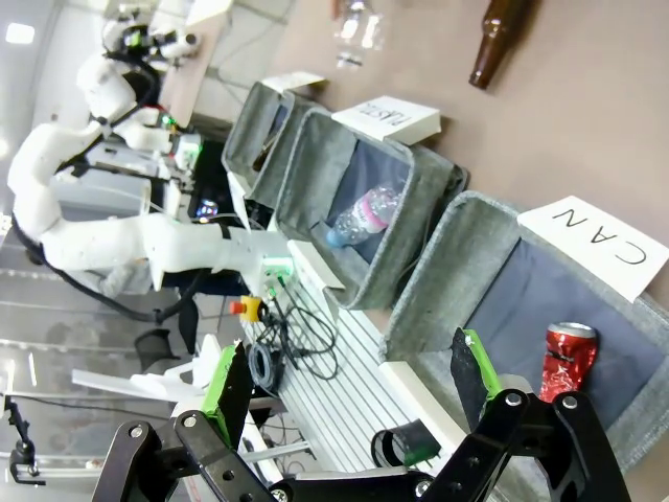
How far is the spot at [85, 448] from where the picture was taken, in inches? approx. 92.7 inches
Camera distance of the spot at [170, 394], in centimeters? approx. 89.5 centimeters
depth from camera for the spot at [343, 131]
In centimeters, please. approx. 62.4 centimeters
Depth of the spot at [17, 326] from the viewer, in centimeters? approx. 271.9 centimeters
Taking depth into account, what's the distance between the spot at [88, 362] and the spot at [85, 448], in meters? approx. 0.922 meters
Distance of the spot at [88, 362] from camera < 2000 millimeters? no
